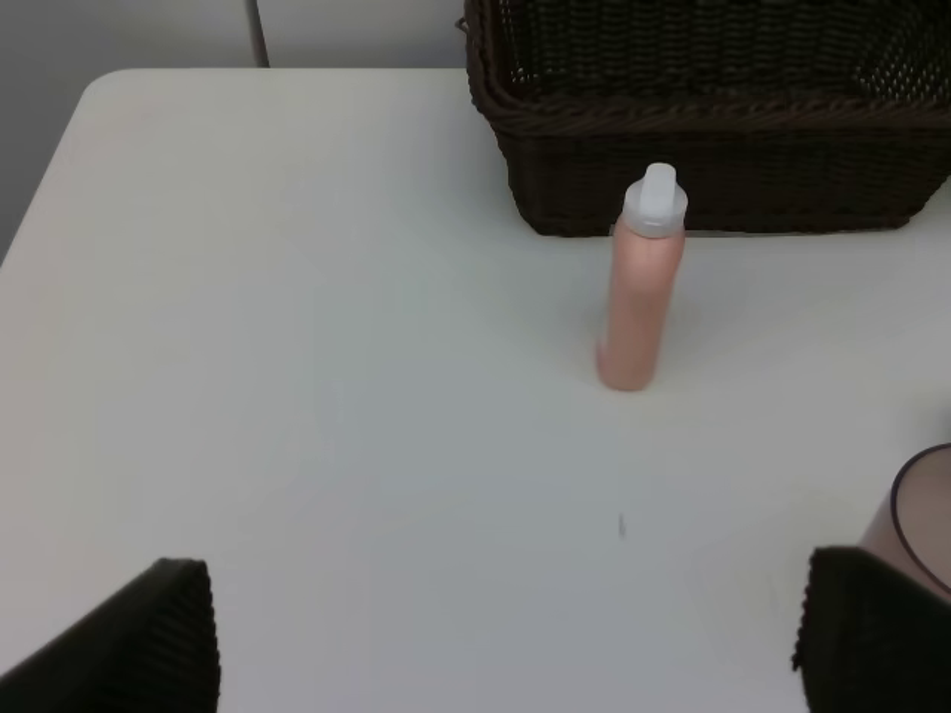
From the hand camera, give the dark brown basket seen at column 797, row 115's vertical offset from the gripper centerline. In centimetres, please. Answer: Up: 1.1cm.
